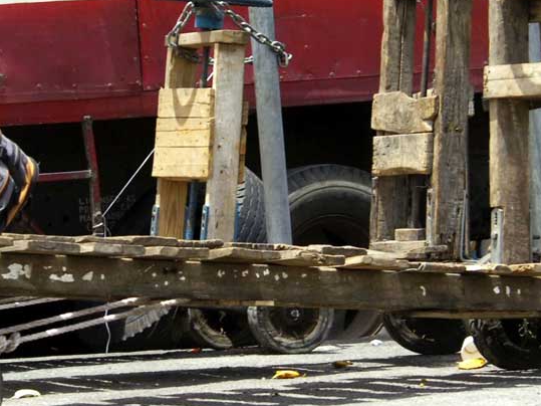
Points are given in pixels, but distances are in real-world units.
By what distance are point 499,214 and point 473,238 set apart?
3852 mm

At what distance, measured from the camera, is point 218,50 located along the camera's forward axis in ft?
29.6

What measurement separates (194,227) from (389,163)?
191 cm

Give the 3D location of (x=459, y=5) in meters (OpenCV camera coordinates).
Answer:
(0.93, -0.97, 8.21)

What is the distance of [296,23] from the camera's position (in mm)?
10539

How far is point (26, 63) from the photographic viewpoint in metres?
9.92

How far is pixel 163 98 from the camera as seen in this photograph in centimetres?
913

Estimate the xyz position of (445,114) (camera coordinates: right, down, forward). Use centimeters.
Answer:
(86, -44, 823)

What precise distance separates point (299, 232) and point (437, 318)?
103 inches

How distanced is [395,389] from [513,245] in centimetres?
97

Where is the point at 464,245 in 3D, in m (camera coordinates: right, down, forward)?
(0.96, 0.21, 8.31)

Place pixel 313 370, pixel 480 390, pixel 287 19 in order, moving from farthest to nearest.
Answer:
pixel 287 19 → pixel 313 370 → pixel 480 390

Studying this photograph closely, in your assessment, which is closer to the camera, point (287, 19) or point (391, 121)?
point (391, 121)

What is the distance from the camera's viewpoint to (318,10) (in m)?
10.6

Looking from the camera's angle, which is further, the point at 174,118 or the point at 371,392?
the point at 174,118

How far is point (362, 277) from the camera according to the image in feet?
23.3

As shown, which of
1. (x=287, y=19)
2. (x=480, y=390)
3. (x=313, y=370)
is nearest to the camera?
(x=480, y=390)

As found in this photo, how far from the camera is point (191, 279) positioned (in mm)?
6557

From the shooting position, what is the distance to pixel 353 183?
35.9 ft

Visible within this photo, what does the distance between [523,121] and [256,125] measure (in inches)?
135

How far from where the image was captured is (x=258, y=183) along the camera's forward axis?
33.3 feet

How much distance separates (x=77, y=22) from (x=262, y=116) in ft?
4.35
